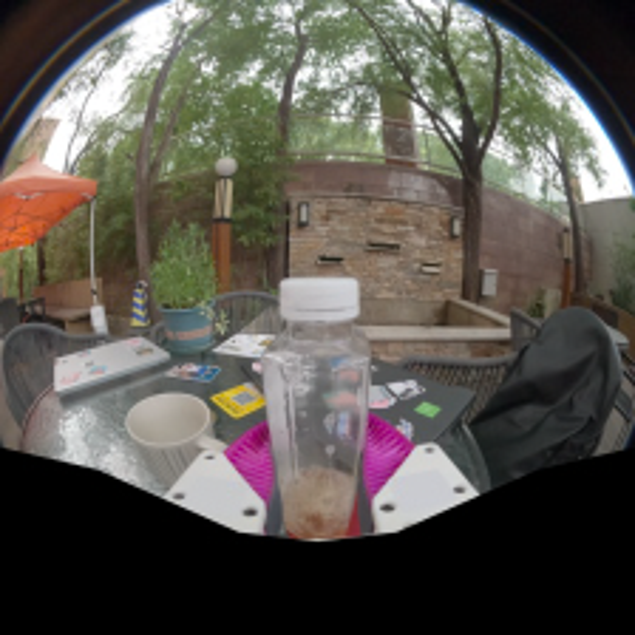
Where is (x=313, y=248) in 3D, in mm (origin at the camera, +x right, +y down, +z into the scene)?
(-80, -928, 3296)

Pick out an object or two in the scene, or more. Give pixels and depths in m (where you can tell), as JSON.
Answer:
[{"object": "teal pot", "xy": [188, 330], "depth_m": 0.582}, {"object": "white screw cap", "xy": [318, 299]}, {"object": "brick wall", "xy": [384, 233], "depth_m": 3.216}, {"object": "pale round ceramic cup", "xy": [168, 432], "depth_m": 0.232}, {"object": "dark glass outdoor table", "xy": [100, 420]}, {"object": "orange patio umbrella", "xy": [38, 205]}]

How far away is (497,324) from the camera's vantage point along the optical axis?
2082mm

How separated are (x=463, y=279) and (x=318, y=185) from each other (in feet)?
8.39

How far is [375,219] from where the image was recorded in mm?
3181

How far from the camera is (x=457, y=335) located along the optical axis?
5.583 feet

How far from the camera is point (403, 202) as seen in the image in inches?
122.50

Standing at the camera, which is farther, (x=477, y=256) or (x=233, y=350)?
(x=477, y=256)

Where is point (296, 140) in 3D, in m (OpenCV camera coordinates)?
(-0.333, -2.566, 2.933)

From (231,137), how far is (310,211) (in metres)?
1.55

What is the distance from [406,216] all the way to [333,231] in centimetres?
108.0

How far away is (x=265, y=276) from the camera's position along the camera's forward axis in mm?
3298

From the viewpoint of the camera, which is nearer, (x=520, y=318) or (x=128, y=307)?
(x=520, y=318)

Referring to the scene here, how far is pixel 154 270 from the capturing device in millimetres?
564

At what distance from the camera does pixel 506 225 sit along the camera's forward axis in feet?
10.04

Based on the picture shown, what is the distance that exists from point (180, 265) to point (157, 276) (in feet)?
0.26

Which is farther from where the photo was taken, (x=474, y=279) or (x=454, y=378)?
(x=474, y=279)

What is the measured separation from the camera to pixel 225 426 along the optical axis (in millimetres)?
319
